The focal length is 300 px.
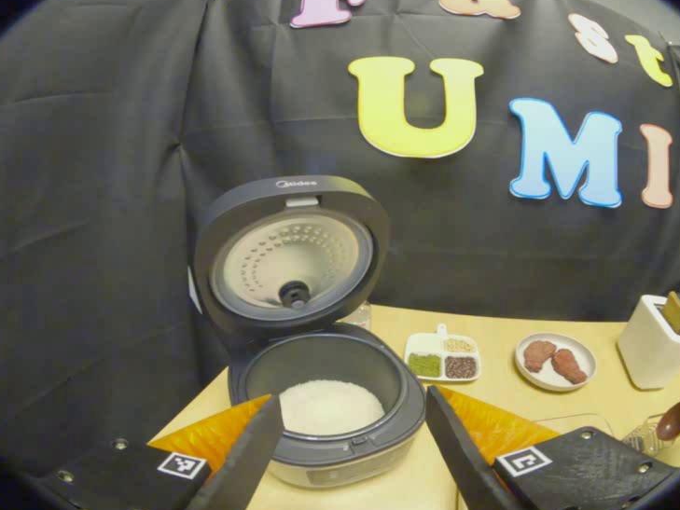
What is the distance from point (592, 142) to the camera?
53.2 cm

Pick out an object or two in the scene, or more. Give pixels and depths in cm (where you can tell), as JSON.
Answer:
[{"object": "grey rice cooker", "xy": [351, 451], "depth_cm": 25.0}, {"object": "holder", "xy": [653, 342]}, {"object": "clear container", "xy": [575, 425]}]

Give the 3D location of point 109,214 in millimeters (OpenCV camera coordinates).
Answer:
(-633, -127, 633)

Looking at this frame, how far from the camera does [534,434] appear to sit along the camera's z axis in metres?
0.073

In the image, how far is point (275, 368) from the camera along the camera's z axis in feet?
1.384

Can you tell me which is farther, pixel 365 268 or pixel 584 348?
pixel 584 348

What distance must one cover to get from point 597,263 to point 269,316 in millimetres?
898

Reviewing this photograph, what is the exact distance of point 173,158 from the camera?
796 mm

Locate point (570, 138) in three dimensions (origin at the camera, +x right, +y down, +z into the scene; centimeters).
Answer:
(60.4, -35.6, 55.7)

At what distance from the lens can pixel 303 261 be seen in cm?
39.8

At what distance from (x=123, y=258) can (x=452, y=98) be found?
3.328 ft

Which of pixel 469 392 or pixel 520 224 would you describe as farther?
pixel 520 224

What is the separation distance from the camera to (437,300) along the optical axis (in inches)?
32.30

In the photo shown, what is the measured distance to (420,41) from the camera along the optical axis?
0.600 metres

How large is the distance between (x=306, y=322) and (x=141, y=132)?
2.582 feet

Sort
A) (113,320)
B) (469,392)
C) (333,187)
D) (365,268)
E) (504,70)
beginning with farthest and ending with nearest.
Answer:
(113,320)
(504,70)
(469,392)
(365,268)
(333,187)

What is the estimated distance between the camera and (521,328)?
68.9 cm

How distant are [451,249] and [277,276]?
0.536 metres
